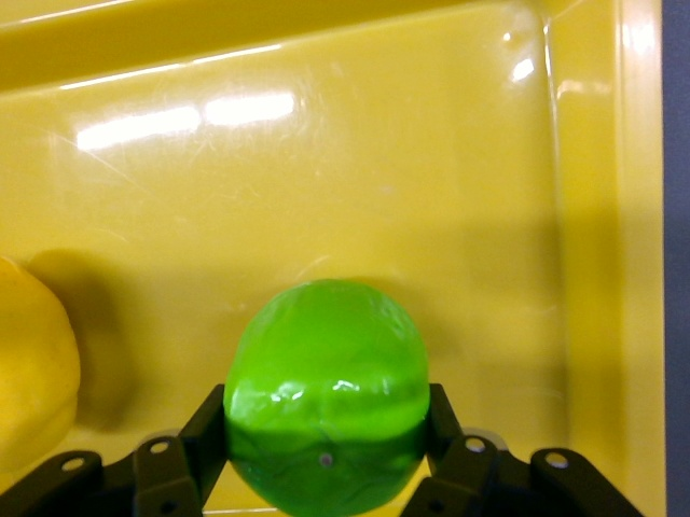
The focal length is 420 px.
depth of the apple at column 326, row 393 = 120 millimeters
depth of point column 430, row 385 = 150 millimeters
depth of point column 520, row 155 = 164 millimeters
